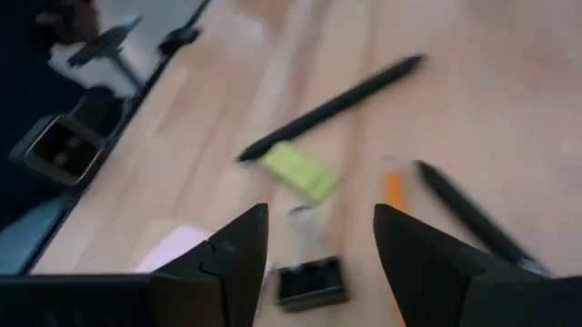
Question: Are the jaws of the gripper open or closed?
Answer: The jaws of the gripper are open, with a gap between them.

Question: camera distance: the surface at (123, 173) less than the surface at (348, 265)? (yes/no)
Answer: no

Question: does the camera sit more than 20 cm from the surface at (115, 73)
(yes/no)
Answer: yes

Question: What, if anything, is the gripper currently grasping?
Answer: Nothing appears to be grasped.

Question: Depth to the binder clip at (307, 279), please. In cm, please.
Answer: approx. 13.9 cm

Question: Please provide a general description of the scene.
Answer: A light wooden table holds several small items, including two dark, pen-like objects, a thin orange stick, a small green block, a black binder clip and a partly hidden pink item. Two black gripper fingers extend into the lower part of the view. Beyond the table's edge on the left, some dark objects are visible but blurred.

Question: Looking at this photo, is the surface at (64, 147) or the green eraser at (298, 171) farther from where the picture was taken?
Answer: the surface at (64, 147)

